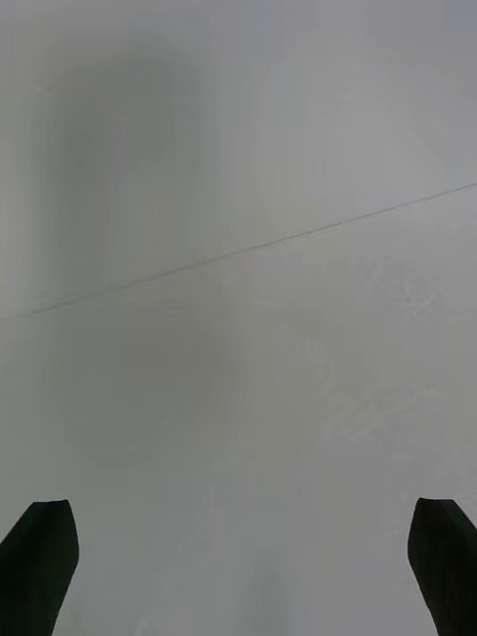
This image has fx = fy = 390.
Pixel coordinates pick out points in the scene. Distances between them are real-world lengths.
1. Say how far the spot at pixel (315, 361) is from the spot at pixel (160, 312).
Around 10.3 centimetres.
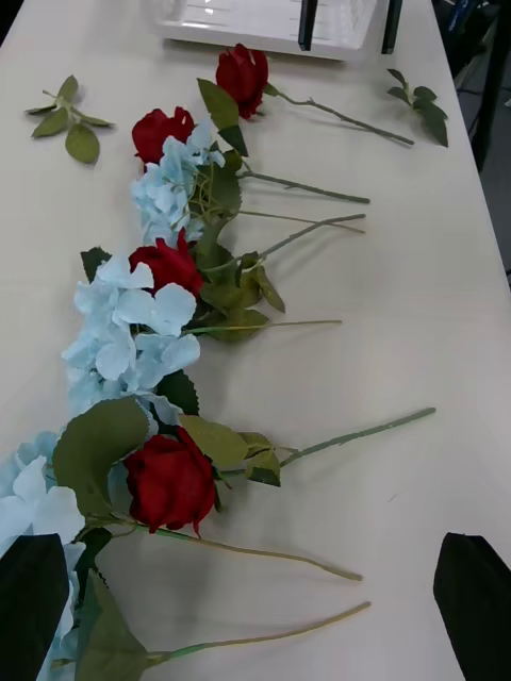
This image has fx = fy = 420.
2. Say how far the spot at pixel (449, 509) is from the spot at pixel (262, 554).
Around 18.5 centimetres.
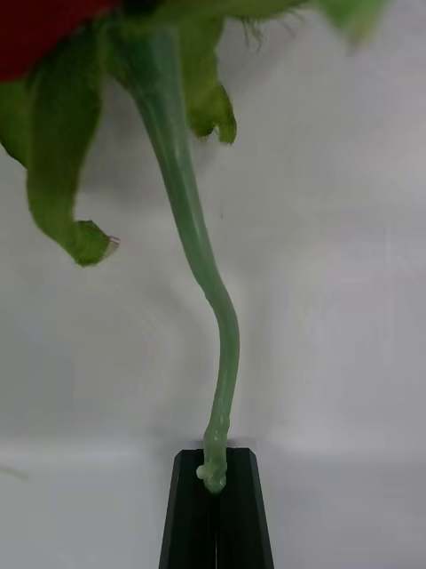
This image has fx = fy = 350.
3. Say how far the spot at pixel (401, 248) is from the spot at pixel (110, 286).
Around 7.2 centimetres.
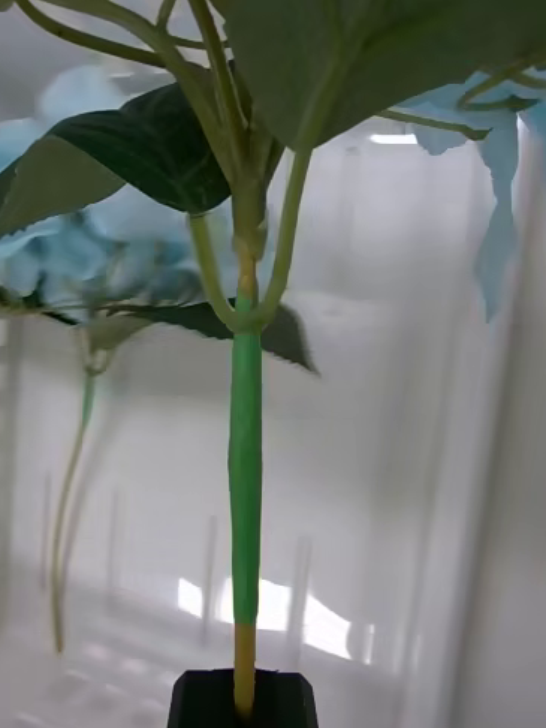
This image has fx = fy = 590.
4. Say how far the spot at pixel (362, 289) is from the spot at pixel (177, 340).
Around 9.9 centimetres.
